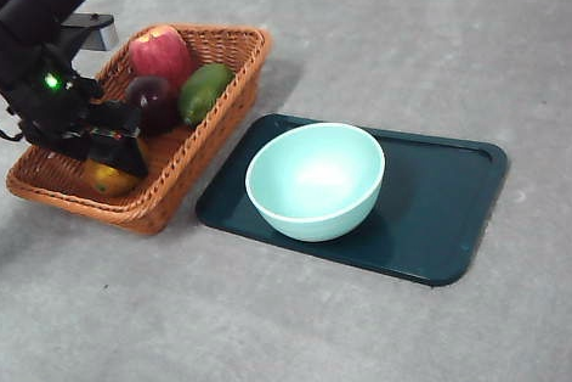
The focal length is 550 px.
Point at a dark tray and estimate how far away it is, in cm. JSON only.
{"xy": [439, 215], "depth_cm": 48.0}
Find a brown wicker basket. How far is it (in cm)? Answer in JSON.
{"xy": [175, 166], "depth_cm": 51.6}
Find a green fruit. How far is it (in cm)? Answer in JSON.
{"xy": [204, 93], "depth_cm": 58.0}
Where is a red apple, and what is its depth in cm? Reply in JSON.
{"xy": [162, 54], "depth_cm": 62.0}
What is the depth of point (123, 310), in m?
0.506
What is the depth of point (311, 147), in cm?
51.7
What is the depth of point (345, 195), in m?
0.511
